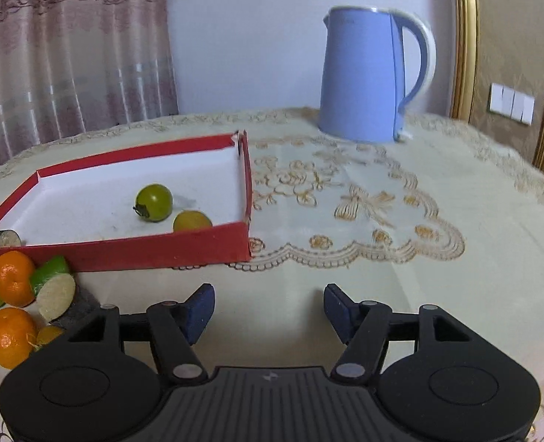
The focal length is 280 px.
[request] The spot at x=396, y=171 further away than the spot at x=269, y=127? Return JSON.
[reply] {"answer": false}
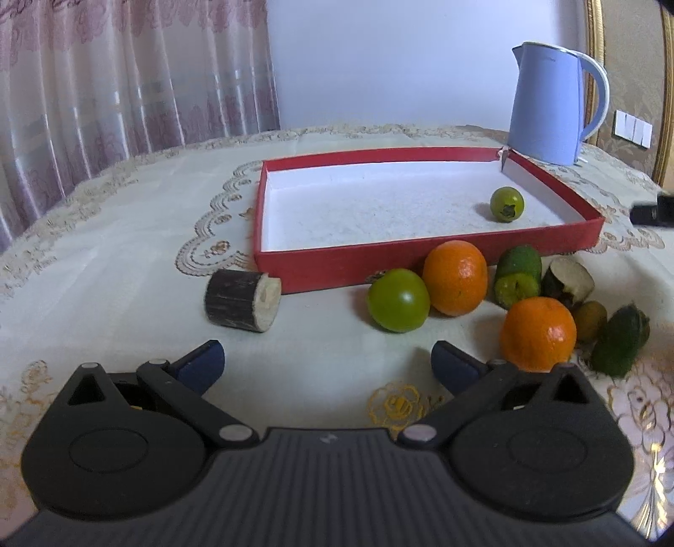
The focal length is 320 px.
[request] The spot at x=441, y=48 further away than the spot at x=414, y=343? Return JSON.
[reply] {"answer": true}
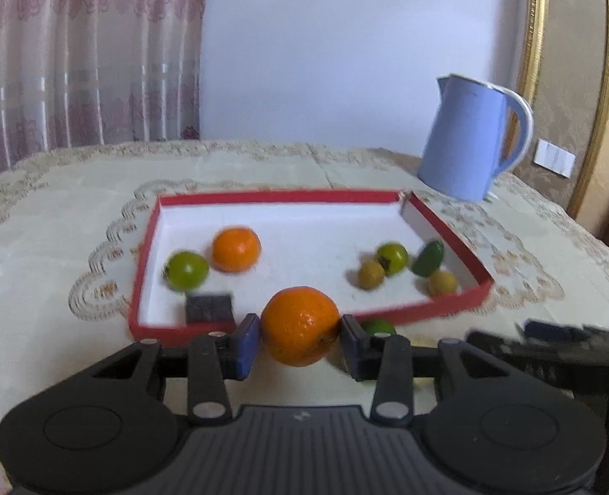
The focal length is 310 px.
[request] The spot at x=290, y=457 further away than the spot at x=140, y=170? Return JSON.
[reply] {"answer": false}
